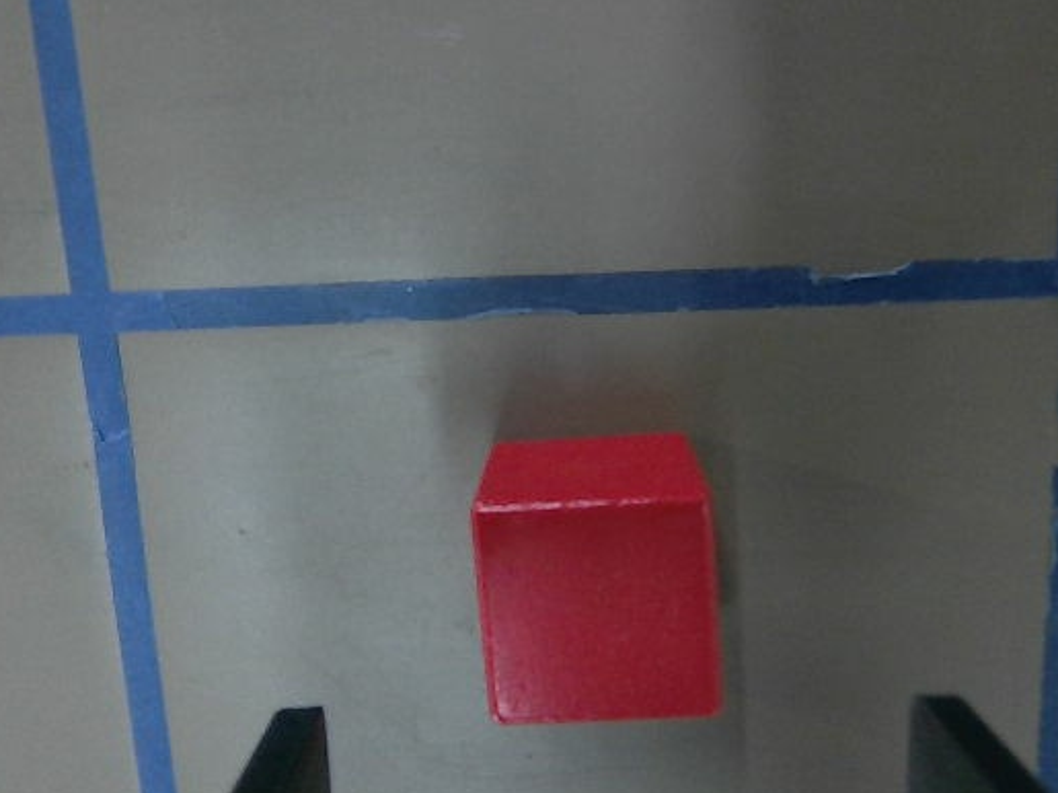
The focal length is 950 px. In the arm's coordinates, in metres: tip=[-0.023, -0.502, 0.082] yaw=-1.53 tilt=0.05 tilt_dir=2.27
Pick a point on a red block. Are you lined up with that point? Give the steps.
Red block: pixel (594, 533)
Going straight down, the gripper lands at: (607, 644)
Offset right in the picture: about -0.002 m
Offset up in the picture: about 0.023 m
Picture right, in the arm's axes = (cos(yaw), sin(yaw)) = (cos(-1.53), sin(-1.53)) = (0.041, -0.999)
Picture up, in the arm's axes = (-sin(yaw), cos(yaw)) = (0.999, 0.041)
Move = offset right * picture right + offset up * picture up = -0.002 * (0.041, -0.999) + 0.023 * (0.999, 0.041) = (0.023, 0.003) m
Goal = tip + move = (-0.023, -0.502) + (0.023, 0.003) = (0.000, -0.499) m
Length of the move = sqrt(0.023^2 + 0.003^2) = 0.023 m
Lined up (within 0.02 m)? 0.023 >= 0.02, so no
